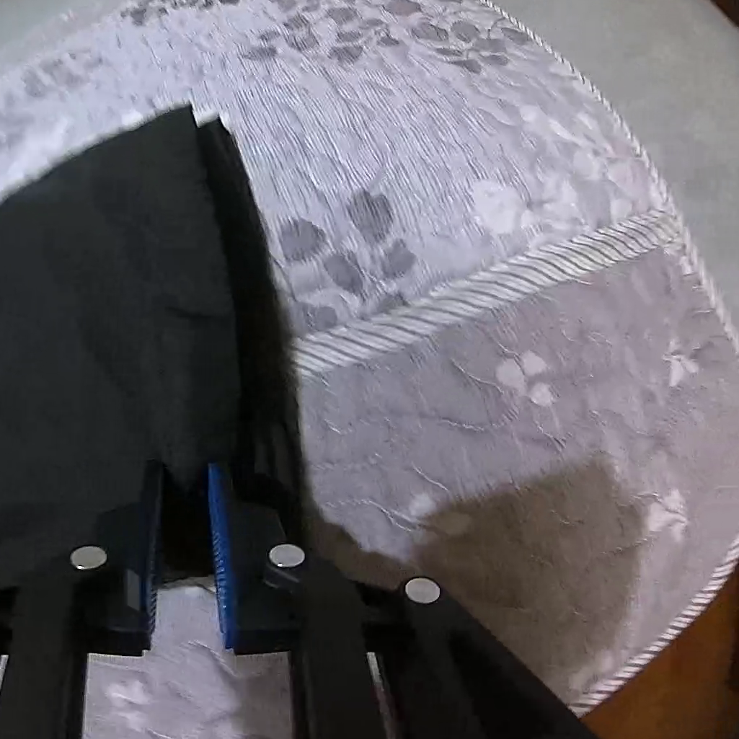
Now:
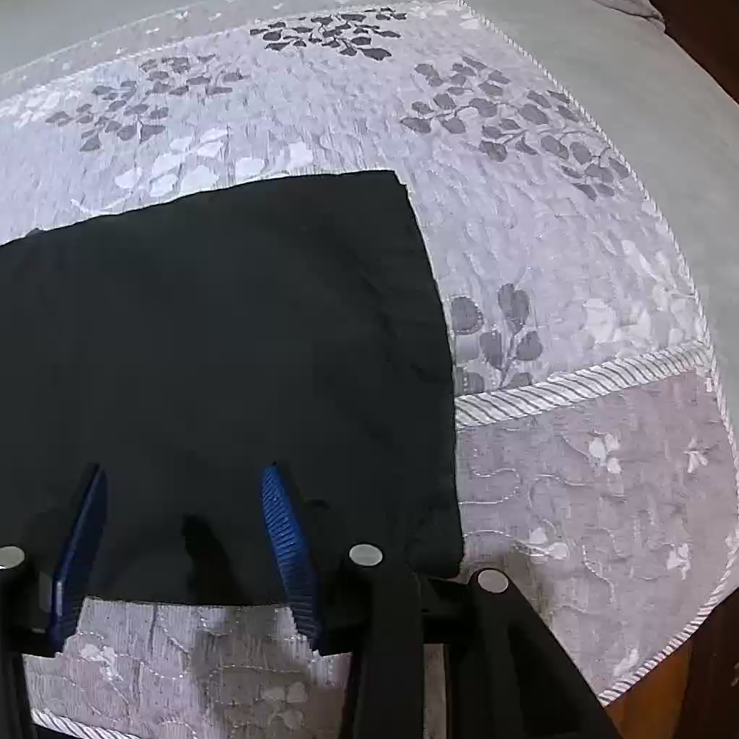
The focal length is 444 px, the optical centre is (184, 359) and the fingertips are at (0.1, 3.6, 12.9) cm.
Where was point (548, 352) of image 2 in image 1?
[423, 260]
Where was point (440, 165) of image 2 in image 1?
[278, 86]
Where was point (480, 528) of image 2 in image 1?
[341, 499]
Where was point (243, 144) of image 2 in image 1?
[83, 128]
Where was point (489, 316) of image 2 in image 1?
[334, 234]
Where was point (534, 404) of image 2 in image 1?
[411, 330]
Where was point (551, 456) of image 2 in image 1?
[441, 393]
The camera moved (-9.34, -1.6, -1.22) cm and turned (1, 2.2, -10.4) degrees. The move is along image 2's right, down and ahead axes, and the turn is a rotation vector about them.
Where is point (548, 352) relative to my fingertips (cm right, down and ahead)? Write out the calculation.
In image 1: (423, 260)
Lens distortion: too large to triangulate
Estimated depth: about 17.1 cm
Right of the camera: about 18.6 cm
Down from the camera: about -0.4 cm
Offset = (right, down, depth) - fingertips = (18.6, -0.4, 17.1) - (0.1, 3.6, 12.9) = (18.5, -4.0, 4.2) cm
Between the fingers? no
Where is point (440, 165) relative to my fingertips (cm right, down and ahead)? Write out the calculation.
In image 1: (278, 86)
Lens distortion: too large to triangulate
Estimated depth: about 23.8 cm
Right of the camera: about 16.9 cm
Down from the camera: about -12.9 cm
Offset = (right, down, depth) - fingertips = (16.9, -12.9, 23.8) - (0.1, 3.6, 12.9) = (16.8, -16.5, 10.9) cm
Between the fingers? no
